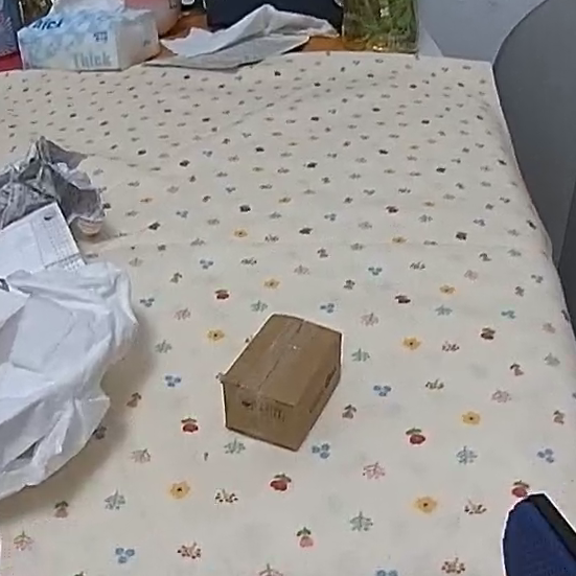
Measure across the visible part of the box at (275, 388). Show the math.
True size ~ 5.2 cm
Edges: (250, 438), (309, 321)
Apparent size = sqrt((309 - 250)**2 + (438 - 321)**2) = 131 px
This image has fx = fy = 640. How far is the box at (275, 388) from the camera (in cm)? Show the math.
Depth = focal length * true size / apparent size = 640 * 5.2 / 131 = 25.4 cm
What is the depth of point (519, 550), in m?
0.10
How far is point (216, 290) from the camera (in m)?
0.33
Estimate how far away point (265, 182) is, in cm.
41.6
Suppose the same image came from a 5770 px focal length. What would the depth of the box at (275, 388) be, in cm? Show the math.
Depth = focal length * true size / apparent size = 5770 * 5.2 / 131 = 229.0 cm
